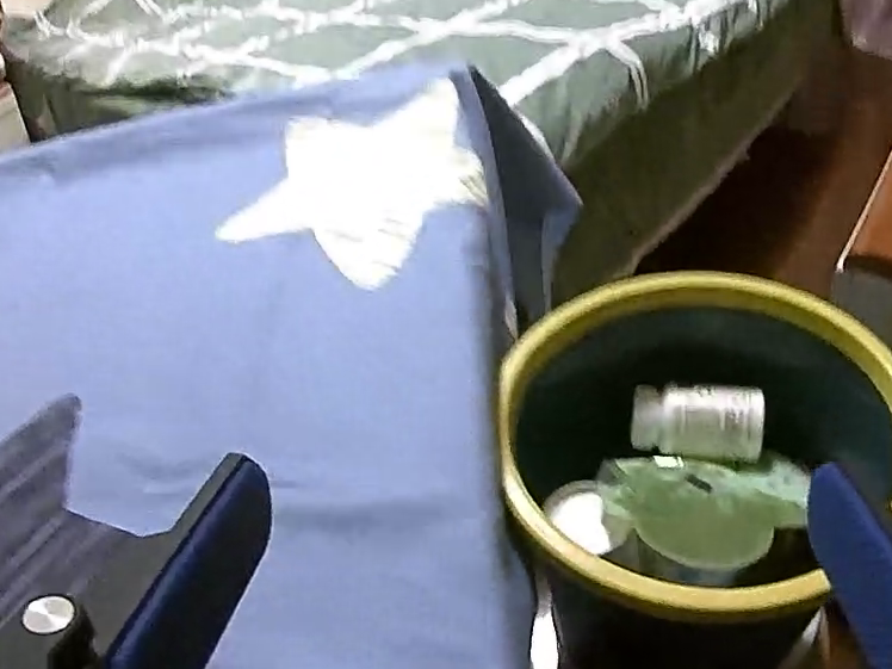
[request] Give the pixel coordinates of the white bottle.
[reply] column 700, row 416
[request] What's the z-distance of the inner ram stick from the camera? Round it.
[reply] not in the image
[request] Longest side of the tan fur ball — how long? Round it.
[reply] not visible
[request] Locate the bin with one point.
[reply] column 533, row 348
[request] Any table in view? Reply YES or NO.
[reply] YES
